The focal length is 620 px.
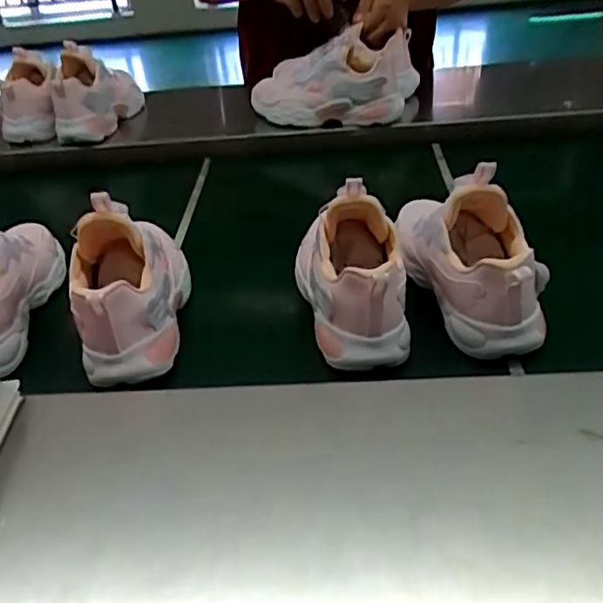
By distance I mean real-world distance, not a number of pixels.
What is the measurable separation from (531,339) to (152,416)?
0.294 metres

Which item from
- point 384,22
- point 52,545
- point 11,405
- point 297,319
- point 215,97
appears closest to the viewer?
point 11,405

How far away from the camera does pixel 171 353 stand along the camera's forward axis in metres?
0.526

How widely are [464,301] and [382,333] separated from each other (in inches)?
2.81

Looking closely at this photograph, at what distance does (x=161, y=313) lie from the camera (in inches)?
19.83

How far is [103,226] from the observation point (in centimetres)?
51.1

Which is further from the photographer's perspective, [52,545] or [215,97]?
[215,97]

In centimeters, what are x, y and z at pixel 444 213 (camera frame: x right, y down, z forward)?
(11.3, -7.0, 48.9)

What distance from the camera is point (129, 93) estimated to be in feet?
3.297

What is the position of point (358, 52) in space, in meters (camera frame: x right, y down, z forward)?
(0.077, -0.335, 0.835)

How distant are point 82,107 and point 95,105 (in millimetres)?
60

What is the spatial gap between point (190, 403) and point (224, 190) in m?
0.619

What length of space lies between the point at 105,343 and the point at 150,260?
8.0cm

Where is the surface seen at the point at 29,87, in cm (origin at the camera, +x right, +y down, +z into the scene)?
(-40.5, -31.8, 92.2)

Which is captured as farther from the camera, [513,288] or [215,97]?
[215,97]

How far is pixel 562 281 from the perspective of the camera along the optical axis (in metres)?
0.690

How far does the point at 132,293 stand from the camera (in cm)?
47.9

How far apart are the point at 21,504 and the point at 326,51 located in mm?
652

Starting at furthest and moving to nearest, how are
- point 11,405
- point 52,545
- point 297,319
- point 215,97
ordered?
point 297,319 → point 215,97 → point 52,545 → point 11,405

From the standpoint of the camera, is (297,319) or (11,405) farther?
(297,319)

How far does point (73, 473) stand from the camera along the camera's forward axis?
482 millimetres

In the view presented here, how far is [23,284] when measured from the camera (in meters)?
0.555

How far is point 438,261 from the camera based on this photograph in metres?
0.494
